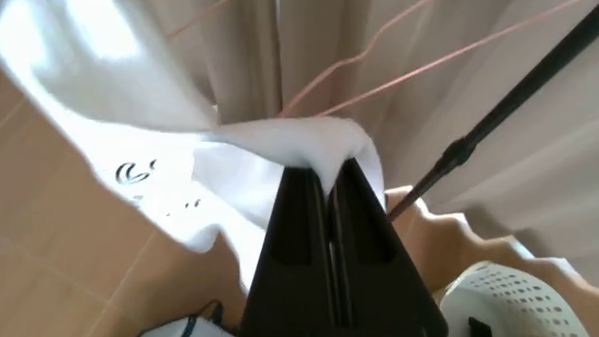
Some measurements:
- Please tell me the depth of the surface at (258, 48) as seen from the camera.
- Roughly 0.90 meters.
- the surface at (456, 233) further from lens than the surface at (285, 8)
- Yes.
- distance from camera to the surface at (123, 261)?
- Roughly 1.26 meters.
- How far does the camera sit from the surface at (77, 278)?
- Roughly 1.23 meters.
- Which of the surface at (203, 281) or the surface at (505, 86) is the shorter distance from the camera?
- The surface at (505, 86).
